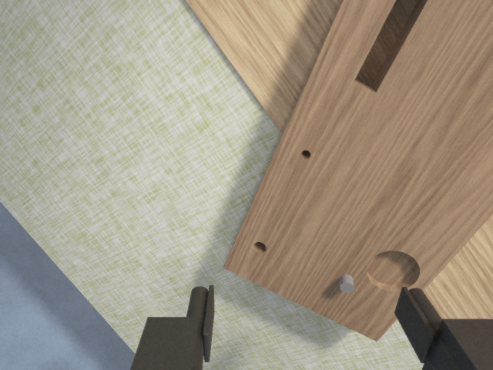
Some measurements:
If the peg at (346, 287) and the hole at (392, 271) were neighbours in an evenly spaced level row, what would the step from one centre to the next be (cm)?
3 centimetres
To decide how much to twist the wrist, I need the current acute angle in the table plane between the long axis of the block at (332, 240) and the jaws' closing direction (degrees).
70°
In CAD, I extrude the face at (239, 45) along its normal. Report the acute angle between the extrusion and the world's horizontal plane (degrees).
90°
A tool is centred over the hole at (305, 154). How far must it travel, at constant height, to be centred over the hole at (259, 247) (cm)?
7 centimetres
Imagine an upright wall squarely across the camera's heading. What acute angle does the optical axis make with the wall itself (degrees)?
28°
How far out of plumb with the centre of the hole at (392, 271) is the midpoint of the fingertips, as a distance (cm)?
5 centimetres
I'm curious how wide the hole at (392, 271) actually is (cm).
3 centimetres
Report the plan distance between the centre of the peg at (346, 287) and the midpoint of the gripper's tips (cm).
4 centimetres
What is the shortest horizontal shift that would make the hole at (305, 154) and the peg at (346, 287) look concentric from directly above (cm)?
8 centimetres
